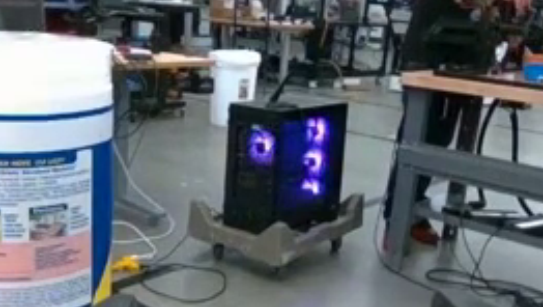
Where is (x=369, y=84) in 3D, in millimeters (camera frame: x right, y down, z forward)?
(709, -501, 5108)

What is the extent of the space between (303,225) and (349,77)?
2.536 m

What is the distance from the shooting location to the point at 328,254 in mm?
2877

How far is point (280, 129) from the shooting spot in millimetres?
2507

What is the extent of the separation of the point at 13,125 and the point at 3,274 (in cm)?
8.1

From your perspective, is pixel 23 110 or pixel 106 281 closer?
pixel 23 110

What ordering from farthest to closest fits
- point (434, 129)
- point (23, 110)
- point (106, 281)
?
1. point (434, 129)
2. point (106, 281)
3. point (23, 110)

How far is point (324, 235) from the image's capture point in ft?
8.919

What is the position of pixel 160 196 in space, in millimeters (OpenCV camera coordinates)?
(-567, 218, 3407)

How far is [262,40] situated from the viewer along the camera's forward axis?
5041 millimetres

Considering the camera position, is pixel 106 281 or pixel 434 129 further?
pixel 434 129

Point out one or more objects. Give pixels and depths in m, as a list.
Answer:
- white tub [11, 200]: 0.336 m

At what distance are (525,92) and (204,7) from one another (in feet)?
11.097

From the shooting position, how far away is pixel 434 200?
9.740 ft

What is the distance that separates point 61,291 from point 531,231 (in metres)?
2.493

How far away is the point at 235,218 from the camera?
2.659 m

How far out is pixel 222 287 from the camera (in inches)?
97.61

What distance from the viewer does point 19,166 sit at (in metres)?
0.333
